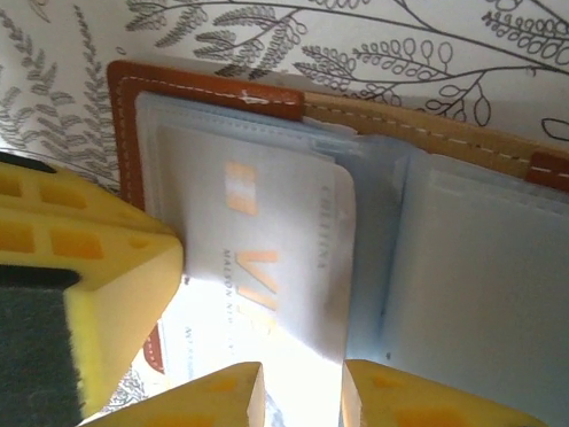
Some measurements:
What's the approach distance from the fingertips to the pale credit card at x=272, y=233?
Something like 1.6 centimetres.
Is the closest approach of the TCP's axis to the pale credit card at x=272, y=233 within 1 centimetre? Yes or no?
No.
